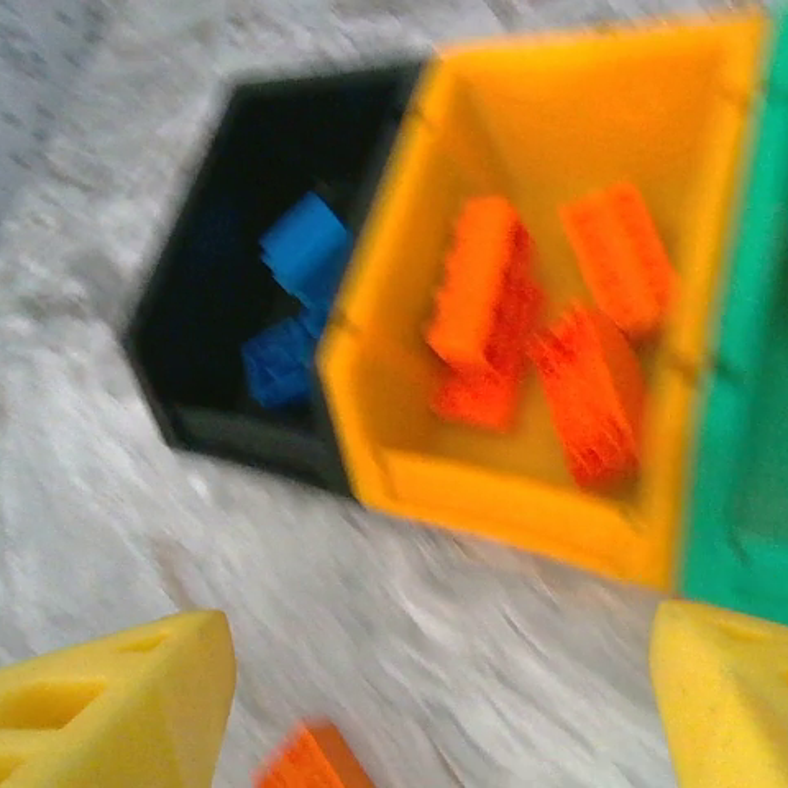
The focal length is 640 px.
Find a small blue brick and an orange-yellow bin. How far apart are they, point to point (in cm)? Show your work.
Small blue brick: at (306, 247), depth ≈ 31.4 cm
Orange-yellow bin: at (539, 122), depth ≈ 26.1 cm
Gap in the image plane ≈ 11.3 cm
Depth gap = 31.4 - 26.1 = 5.3 cm
Distance = √(gap in the image plane² + depth gap²) = √(11.3² + 5.3²) = 12.5 cm
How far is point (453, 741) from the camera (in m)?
0.24
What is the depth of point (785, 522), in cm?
21.3
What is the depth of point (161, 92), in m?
0.50
